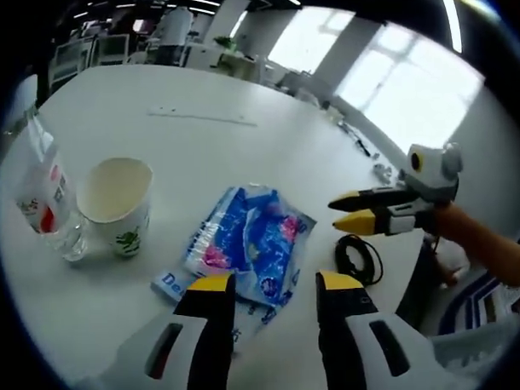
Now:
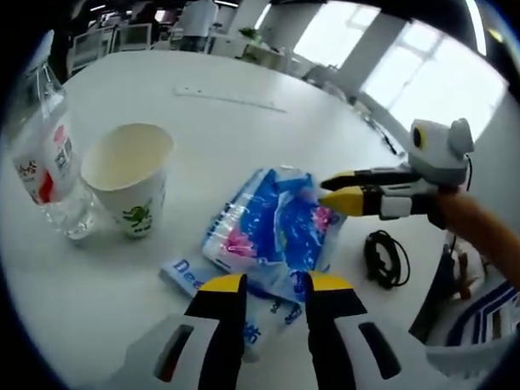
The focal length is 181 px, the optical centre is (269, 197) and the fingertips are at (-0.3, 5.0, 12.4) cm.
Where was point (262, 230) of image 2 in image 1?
[234, 244]
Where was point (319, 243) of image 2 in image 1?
[287, 252]
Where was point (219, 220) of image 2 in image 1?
[197, 238]
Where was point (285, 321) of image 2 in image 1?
[261, 321]
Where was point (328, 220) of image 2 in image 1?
[296, 229]
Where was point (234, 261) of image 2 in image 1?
[212, 273]
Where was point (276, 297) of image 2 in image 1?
[251, 301]
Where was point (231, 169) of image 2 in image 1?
[205, 189]
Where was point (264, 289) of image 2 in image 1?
[240, 295]
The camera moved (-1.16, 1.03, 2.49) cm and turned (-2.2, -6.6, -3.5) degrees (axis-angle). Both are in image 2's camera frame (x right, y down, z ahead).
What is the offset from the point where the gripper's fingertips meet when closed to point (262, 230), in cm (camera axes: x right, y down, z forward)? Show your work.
In image 1: (234, 244)
Lens distortion: small
With the camera's turn undone = (234, 244) rotated by (2.2, 6.6, 3.5) degrees = (253, 234)
Shift in x = 253 - 262 = -9 px, too small to triangulate
Depth by eye ≈ 16.7 cm
Right of the camera = (x - centre x) · depth / focal length = (262 - 269) · 16.7 / 181 = -0.6 cm
Down from the camera = (y - centre y) · depth / focal length = (230 - 197) · 16.7 / 181 = 3.0 cm
From the fingertips = (right, down, depth) - fingertips = (-0.6, 3.0, 16.7) - (-0.3, 5.0, 12.4) = (-0.3, -2.0, 4.3) cm
Between the fingers? no
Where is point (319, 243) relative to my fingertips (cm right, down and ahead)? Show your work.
In image 1: (287, 252)
Lens distortion: too large to triangulate
Depth by eye ≈ 19.5 cm
Right of the camera ≈ 5.6 cm
Down from the camera ≈ 5.2 cm
From the fingertips = (right, down, depth) - fingertips = (5.6, 5.2, 19.5) - (-0.3, 5.0, 12.4) = (5.9, 0.2, 7.1) cm
Between the fingers? no
